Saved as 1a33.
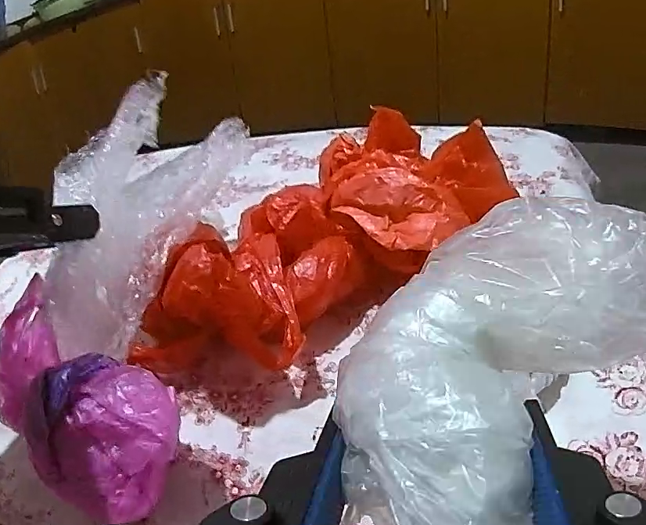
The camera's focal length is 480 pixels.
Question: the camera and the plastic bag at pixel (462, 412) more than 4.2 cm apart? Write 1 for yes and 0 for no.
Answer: 1

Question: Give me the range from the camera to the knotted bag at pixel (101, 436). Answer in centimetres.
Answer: 17.1 cm.

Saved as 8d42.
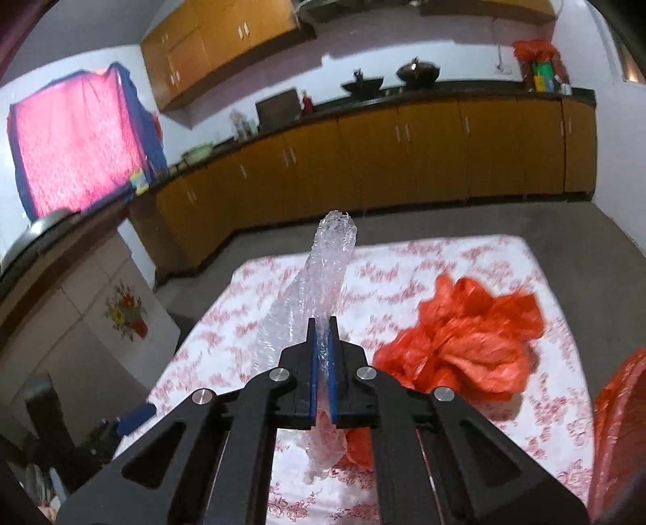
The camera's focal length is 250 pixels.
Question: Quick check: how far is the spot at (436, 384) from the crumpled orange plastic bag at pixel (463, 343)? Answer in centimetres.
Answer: I'd say 4.0 cm.

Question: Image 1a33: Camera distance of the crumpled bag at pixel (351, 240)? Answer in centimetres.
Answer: It's roughly 26.5 cm from the lens.

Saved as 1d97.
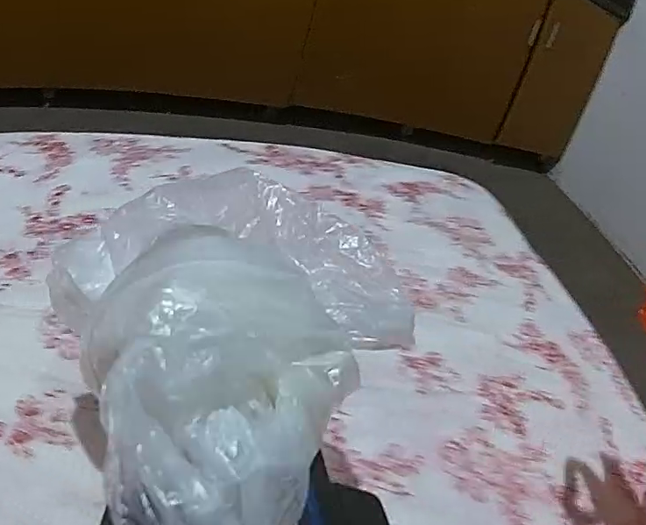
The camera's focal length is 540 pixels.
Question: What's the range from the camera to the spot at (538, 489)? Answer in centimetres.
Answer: It's about 22.6 cm away.

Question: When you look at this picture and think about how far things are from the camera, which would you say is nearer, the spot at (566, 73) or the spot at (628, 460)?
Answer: The spot at (628, 460) is in front.

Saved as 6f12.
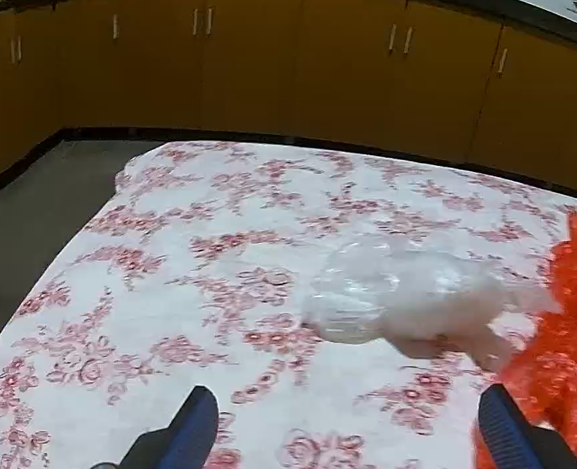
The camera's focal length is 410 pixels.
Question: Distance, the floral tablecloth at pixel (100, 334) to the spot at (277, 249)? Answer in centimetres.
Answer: I get 13.2 cm.

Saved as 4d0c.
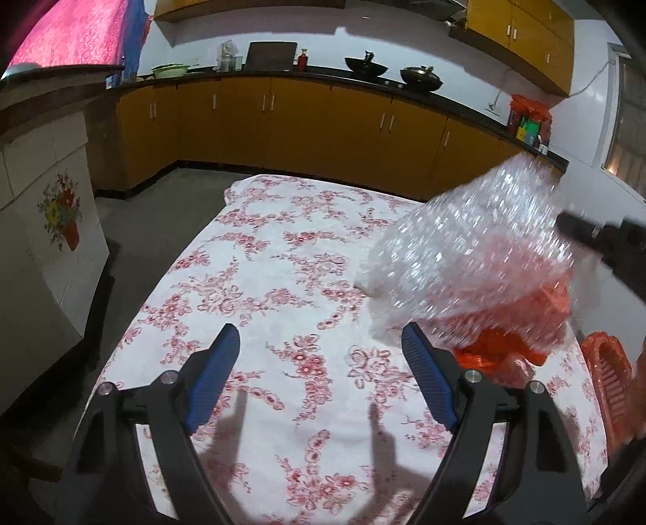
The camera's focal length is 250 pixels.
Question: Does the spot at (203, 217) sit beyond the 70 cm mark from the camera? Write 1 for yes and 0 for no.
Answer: 1

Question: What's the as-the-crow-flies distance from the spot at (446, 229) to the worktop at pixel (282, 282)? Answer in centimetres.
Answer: Looks like 15.7 cm.

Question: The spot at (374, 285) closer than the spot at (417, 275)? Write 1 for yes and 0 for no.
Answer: 0

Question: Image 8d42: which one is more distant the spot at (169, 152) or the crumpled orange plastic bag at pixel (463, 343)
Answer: The spot at (169, 152), I'd say.

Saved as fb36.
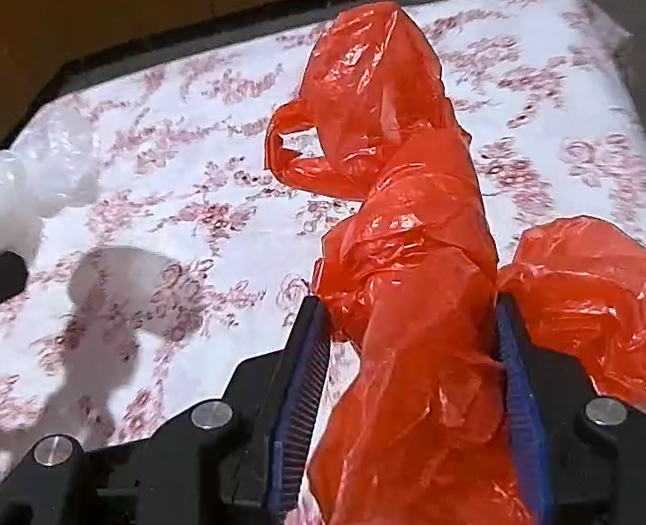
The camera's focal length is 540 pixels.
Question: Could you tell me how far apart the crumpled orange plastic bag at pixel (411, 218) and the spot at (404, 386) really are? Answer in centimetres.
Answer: ~4.0 cm

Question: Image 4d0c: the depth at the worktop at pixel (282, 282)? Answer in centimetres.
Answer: 23.2 cm from the camera.

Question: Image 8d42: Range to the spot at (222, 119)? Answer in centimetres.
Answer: The camera is 207.6 cm from the spot at (222, 119).

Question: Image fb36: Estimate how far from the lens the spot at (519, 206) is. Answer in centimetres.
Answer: The spot at (519, 206) sits about 24.3 cm away.

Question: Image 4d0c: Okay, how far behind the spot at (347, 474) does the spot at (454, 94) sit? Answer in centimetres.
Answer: The spot at (454, 94) sits 139.5 cm further back.

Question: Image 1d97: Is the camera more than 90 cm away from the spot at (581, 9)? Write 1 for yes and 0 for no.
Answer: 1

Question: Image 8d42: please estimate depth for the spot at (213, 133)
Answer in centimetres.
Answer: Depth: 218.6 cm.

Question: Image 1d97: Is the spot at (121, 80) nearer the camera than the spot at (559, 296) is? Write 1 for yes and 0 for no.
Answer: 0

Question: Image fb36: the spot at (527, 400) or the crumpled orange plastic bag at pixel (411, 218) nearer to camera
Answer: Pretty sure it's the spot at (527, 400).

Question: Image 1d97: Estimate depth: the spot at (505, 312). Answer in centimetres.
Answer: 33.1 cm from the camera.

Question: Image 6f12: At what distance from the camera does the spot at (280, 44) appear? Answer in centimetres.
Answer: About 147.0 cm.

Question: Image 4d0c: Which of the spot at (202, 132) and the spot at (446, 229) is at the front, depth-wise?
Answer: Closer: the spot at (446, 229)

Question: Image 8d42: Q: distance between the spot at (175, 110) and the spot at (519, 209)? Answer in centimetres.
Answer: Approximately 322.7 cm.

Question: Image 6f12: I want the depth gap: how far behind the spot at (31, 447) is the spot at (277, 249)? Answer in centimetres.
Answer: Looks like 13.7 cm.

